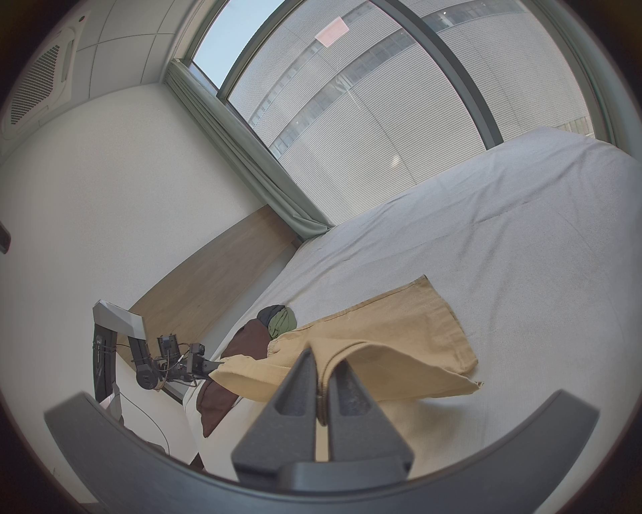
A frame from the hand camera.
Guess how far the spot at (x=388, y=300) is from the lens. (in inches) 14.4 in
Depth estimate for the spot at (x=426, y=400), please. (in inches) 6.7 in
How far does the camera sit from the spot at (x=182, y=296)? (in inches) 31.8 in
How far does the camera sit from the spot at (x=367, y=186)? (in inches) 45.6 in
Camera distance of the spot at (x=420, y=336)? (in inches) 9.6 in
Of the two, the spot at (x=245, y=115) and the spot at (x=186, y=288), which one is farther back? The spot at (x=245, y=115)
